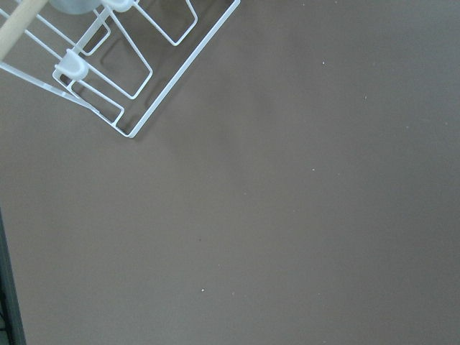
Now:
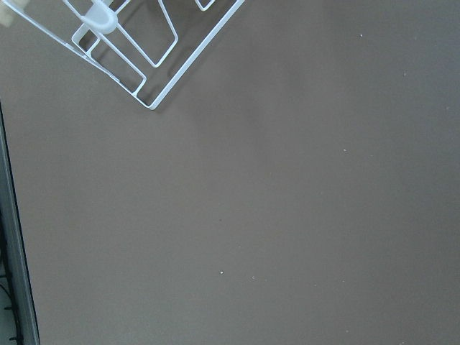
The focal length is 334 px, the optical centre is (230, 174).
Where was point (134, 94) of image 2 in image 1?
[113, 124]
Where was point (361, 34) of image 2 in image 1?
[323, 62]
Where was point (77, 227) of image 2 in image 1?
[63, 253]
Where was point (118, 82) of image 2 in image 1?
[98, 113]
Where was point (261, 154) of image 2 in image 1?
[236, 176]
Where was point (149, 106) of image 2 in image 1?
[128, 134]
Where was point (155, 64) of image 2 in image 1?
[132, 96]
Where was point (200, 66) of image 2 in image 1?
[175, 96]
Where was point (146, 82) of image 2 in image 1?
[125, 113]
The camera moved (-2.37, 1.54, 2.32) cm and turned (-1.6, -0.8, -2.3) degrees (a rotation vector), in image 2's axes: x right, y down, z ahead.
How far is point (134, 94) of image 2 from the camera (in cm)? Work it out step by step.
Match in image 1: (113, 124)
Lens distortion: small
With the camera's turn undone = (113, 124) rotated by (1.6, 0.8, 2.3) degrees = (120, 110)
Disparity in y = 110 - 94 = 16 px
Pixels from centre = 110 - 174 = -64 px
Depth = (focal length * move down - pixels from centre * move ahead) / disparity = (334 * 1.54 - (-64) * 2.32) / 16 = (514.36 - (-148.48)) / 16 = 662.84 / 16 = 41.4 cm
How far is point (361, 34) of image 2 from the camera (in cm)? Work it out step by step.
Match in image 1: (323, 62)
Lens distortion: small
With the camera's turn undone = (323, 62) rotated by (1.6, 0.8, 2.3) degrees = (334, 55)
Disparity in x = 334 - 361 = -27 px
Pixels from centre = 334 - 230 = 104 px
Depth = (focal length * move right - pixels from centre * move ahead) / disparity = (334 * (-2.37) - 104 * 2.32) / (-27) = (-791.58 - 241.28) / (-27) = -1032.86 / (-27) = 38.3 cm
